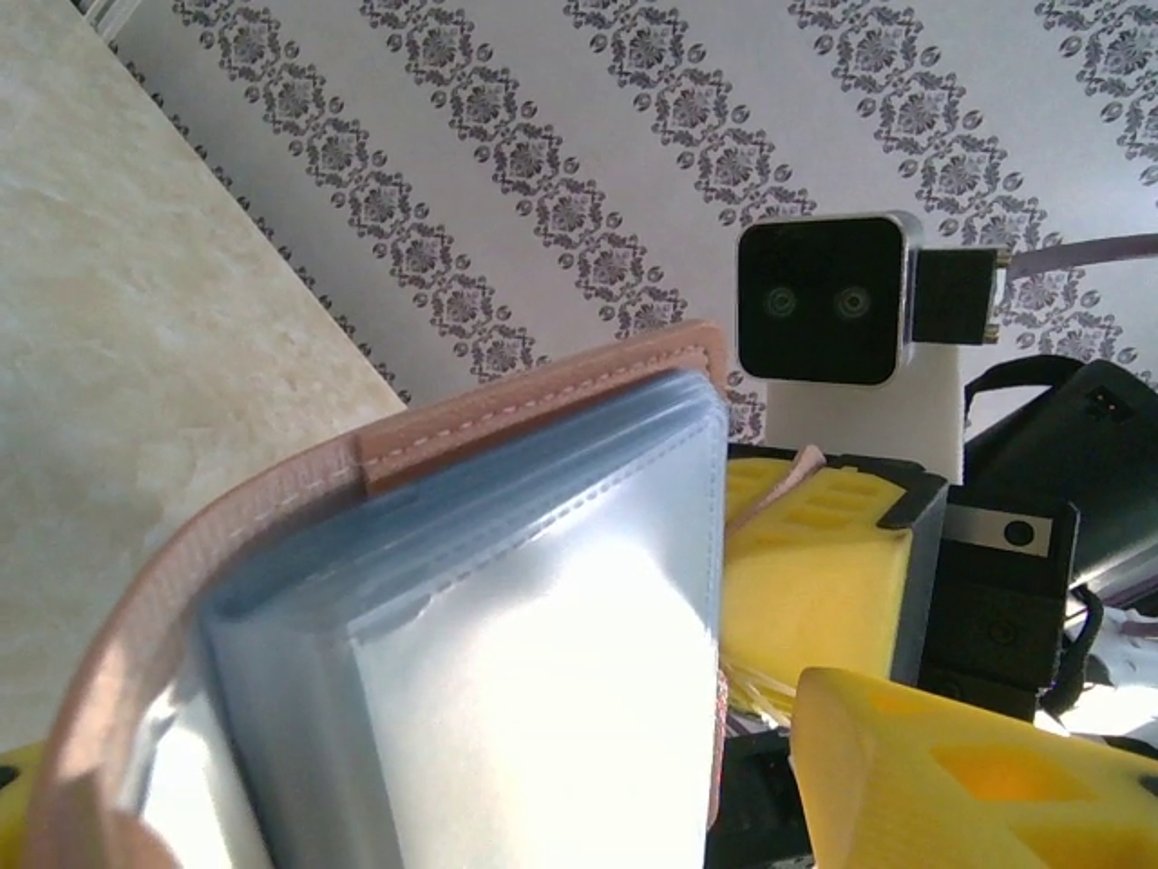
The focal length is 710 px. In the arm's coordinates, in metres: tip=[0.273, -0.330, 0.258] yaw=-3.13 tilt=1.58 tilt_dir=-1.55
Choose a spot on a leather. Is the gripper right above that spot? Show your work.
Leather: at (122, 661)
Where the gripper would land: (573, 700)
Error right in the image: about -0.047 m
Error up in the image: about -0.029 m, ignoring height (the point only appears above the landing spot because of the viewpoint)
Image right, in the arm's axes = (cos(yaw), sin(yaw)) = (cos(-3.13), sin(-3.13)) = (-1.000, -0.012)
Image up, in the arm's axes = (-sin(yaw), cos(yaw)) = (0.012, -1.000)
Move = error right * image right + error up * image up = -0.047 * (-1.000, -0.012) + (-0.029) * (0.012, -1.000) = (0.047, 0.030) m
Target = tip + move = (0.273, -0.330) + (0.047, 0.030) = (0.320, -0.300) m
Length of the move = sqrt(0.047^2 + 0.030^2) = 0.056 m
Lined up (within 0.02 m)? 0.056 >= 0.02, so no
